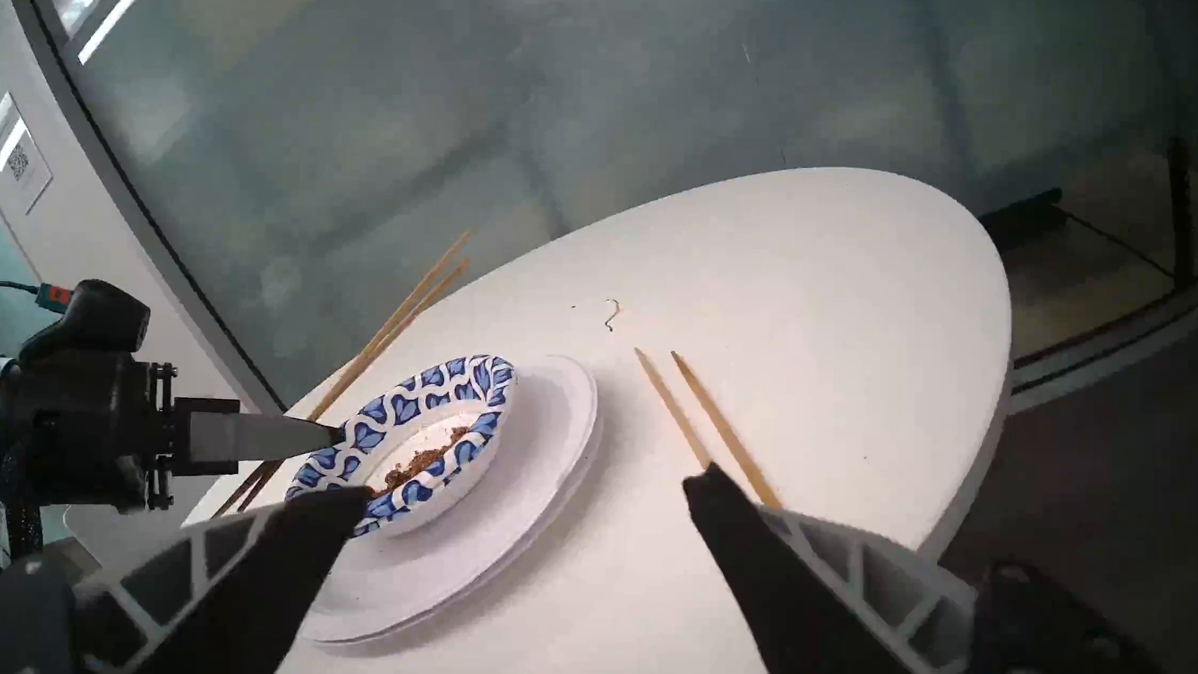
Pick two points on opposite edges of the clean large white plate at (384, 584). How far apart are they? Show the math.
Actual size ≈ 20.3 cm
Edge pixels: (345, 641), (594, 381)
Size in the image = √((594 - 345)² + (641 - 381)²) = 360 px
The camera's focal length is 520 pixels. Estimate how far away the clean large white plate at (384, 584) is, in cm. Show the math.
Depth = focal length · actual size / size in the image = 520 · 20.3 / 360 = 29.3 cm
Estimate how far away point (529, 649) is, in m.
0.220
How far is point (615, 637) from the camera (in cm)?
20.6
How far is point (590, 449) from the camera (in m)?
0.289
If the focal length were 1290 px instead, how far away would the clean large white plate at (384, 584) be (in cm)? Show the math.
Depth = focal length · actual size / size in the image = 1290 · 20.3 / 360 = 72.7 cm
